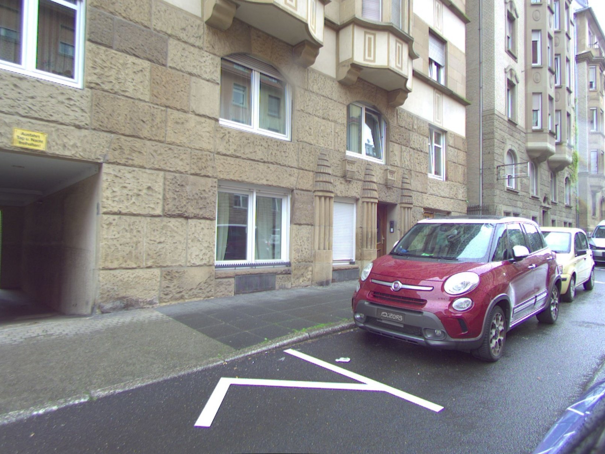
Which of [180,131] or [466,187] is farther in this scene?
[466,187]

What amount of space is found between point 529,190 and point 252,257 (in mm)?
17896

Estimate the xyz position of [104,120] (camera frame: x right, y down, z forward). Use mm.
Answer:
(-3089, -1590, 5631)

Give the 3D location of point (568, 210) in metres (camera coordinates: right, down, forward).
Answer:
(17.22, -1.05, 25.61)

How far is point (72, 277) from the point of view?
6820 millimetres

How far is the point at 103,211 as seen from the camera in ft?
18.6

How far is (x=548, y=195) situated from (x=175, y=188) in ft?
75.9

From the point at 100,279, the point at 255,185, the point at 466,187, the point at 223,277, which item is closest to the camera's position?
the point at 100,279

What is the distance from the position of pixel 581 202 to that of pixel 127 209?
116 feet

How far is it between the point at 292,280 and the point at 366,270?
11.1ft

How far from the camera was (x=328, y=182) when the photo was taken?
9.04 meters

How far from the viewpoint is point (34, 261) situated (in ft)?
33.2

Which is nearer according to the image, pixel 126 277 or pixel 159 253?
pixel 126 277

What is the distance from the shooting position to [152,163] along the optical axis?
620 cm

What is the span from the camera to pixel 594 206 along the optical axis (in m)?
31.2

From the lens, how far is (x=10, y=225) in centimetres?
1206

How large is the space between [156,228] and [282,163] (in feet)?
10.4

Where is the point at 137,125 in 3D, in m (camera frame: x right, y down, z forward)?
(-2.74, -1.62, 6.04)

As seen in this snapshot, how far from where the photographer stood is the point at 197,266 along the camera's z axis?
22.4ft

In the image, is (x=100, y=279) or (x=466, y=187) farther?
(x=466, y=187)

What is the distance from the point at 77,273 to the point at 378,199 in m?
7.44

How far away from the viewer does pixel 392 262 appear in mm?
4916

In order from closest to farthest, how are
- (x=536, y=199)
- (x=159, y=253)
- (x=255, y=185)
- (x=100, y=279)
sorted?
(x=100, y=279) < (x=159, y=253) < (x=255, y=185) < (x=536, y=199)
